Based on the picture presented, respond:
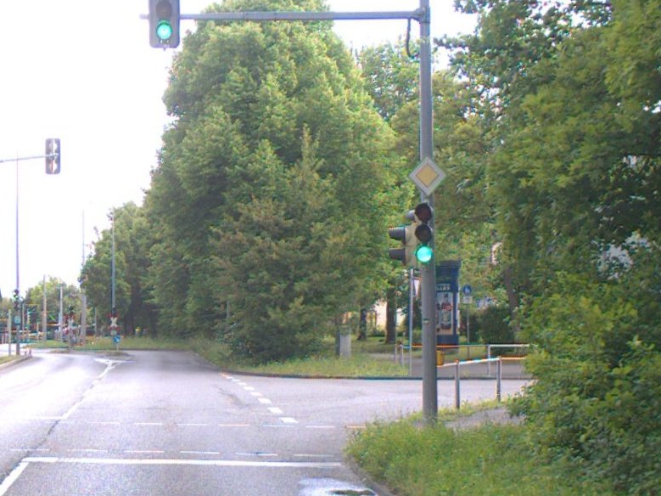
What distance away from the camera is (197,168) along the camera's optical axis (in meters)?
55.5

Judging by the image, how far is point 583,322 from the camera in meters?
11.2

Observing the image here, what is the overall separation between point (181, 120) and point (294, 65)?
30.2ft

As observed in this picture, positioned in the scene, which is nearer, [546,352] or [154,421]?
[546,352]

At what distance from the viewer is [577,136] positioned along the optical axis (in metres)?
13.2

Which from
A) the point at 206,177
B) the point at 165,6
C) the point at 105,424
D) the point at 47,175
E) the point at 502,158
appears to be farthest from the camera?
the point at 206,177

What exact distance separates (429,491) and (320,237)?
143 feet

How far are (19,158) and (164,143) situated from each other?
1033 inches

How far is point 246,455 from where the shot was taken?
16367 mm

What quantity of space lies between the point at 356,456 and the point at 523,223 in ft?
10.4

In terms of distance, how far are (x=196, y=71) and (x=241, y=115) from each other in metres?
6.17

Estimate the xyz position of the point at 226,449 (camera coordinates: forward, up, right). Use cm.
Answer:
(1721, -243, -130)

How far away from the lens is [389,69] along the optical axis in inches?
3156

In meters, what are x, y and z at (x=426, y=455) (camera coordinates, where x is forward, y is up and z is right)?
(12.63, -1.81, 0.87)

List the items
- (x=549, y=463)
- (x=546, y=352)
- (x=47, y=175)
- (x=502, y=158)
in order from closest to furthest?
(x=549, y=463) → (x=546, y=352) → (x=502, y=158) → (x=47, y=175)

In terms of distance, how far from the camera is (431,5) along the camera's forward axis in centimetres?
1990

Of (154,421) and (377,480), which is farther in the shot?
(154,421)

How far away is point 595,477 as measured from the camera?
10656 mm

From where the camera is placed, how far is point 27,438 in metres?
18.2

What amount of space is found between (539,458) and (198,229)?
4742 cm

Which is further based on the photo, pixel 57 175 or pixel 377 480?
pixel 57 175

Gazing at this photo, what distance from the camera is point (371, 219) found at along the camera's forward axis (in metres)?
58.8

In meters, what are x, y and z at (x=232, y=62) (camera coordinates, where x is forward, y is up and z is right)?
(57.47, 7.38, -4.11)
